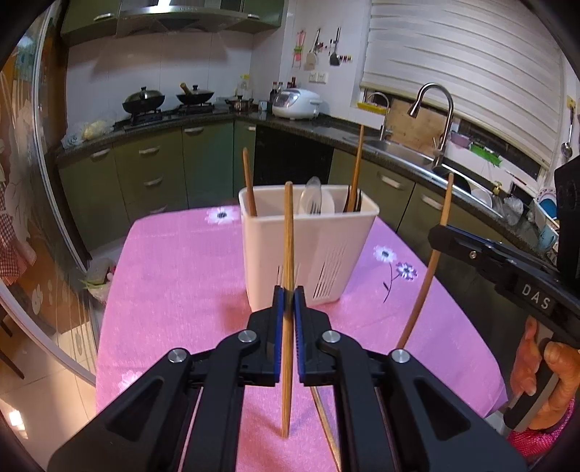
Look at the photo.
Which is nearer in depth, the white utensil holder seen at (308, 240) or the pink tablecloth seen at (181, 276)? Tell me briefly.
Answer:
Going with the white utensil holder.
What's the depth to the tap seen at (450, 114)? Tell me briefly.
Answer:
Looks like 77.3 cm.
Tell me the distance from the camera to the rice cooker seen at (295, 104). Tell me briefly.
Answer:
Looks like 121.2 cm.
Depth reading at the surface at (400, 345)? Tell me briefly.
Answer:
Its depth is about 17.7 cm.
